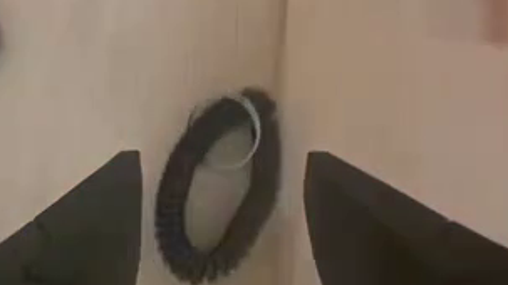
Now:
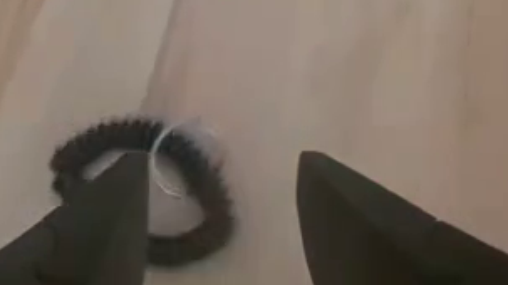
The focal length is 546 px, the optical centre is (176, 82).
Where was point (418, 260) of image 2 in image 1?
on the gripper
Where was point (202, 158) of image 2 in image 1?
out of view
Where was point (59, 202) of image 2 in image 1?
out of view
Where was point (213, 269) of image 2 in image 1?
out of view
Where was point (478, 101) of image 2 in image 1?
out of view
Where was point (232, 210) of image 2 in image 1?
out of view
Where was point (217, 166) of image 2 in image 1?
out of view
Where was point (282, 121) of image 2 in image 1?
out of view
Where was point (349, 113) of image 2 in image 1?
out of view
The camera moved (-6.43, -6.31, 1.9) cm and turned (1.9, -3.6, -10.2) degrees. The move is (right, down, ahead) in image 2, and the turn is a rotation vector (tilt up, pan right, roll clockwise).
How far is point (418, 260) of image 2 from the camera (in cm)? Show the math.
Same point in image 1: it moves with the camera, so can't triangulate
Depth by eye ≈ 6.5 cm
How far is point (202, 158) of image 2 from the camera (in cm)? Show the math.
Same point in image 1: out of view, so can't triangulate
Depth by eye ≈ 17.4 cm
